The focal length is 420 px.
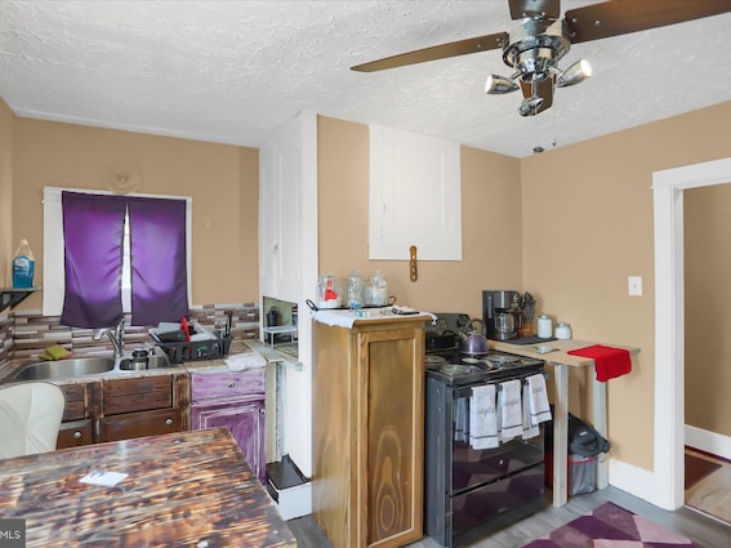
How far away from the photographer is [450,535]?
2193 mm

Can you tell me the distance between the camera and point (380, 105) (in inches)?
93.6

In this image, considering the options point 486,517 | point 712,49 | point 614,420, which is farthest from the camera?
point 614,420

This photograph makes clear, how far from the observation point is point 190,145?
2.96 meters

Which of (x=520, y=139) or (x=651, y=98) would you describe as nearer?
(x=651, y=98)

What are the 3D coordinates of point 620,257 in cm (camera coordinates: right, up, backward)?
(173, 11, -289)

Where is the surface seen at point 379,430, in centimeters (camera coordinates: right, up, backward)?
(7, -80, -214)

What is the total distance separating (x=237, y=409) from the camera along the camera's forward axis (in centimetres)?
248

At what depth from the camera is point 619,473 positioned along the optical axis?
2881 mm

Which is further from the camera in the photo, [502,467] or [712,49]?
[502,467]

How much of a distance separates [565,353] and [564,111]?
1486 millimetres

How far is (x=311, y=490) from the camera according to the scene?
249cm

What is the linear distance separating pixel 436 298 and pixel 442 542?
148 cm

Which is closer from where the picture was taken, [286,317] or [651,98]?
[651,98]

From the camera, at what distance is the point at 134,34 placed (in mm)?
1643

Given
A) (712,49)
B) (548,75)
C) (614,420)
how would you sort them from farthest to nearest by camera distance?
(614,420), (712,49), (548,75)

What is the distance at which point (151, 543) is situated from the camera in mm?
917

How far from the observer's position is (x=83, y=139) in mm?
2635

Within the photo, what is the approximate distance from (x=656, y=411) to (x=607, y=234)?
1.19m

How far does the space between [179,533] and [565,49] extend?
176 centimetres

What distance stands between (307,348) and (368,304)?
46 centimetres

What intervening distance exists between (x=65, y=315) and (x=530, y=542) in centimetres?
306

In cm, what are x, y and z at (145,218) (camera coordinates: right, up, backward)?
(-152, 38, -280)
